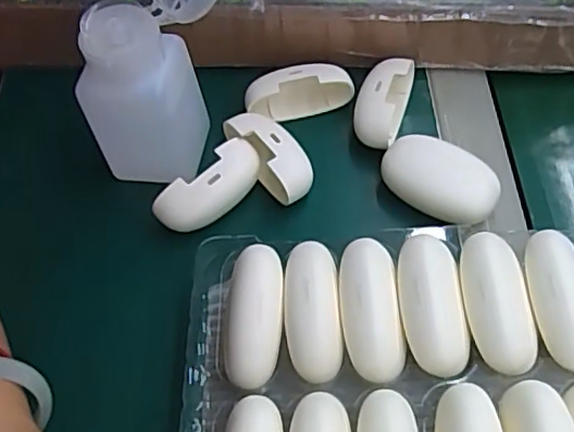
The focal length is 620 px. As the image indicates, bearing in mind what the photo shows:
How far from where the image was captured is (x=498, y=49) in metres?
0.40

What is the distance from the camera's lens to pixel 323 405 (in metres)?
0.27

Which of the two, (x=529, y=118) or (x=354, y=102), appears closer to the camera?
(x=354, y=102)

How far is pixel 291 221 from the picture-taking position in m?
0.39

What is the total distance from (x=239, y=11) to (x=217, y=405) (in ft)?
0.76

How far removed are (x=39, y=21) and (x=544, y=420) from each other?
381mm

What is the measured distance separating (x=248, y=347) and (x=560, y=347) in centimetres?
14.5

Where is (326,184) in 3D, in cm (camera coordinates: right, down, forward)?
(2.5, -2.0, 38.9)

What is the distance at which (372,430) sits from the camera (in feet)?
0.86

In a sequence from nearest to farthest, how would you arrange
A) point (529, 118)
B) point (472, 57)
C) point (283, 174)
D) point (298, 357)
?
point (298, 357) < point (283, 174) < point (472, 57) < point (529, 118)

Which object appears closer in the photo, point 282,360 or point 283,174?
point 282,360

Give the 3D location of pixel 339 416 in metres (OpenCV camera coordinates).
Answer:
(0.023, 0.088, 0.276)

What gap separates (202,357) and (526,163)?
1.045 ft

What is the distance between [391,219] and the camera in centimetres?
37.8

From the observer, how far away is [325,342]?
291 mm

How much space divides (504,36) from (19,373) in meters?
0.34

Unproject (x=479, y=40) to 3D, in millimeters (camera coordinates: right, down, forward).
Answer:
(127, -115, 398)

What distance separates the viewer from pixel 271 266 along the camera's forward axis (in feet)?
1.01

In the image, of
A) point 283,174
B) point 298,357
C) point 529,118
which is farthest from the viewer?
point 529,118

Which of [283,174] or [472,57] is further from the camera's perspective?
[472,57]

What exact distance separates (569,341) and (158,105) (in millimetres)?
236

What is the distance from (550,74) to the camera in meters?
0.41

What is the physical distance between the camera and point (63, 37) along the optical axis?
1.391 feet
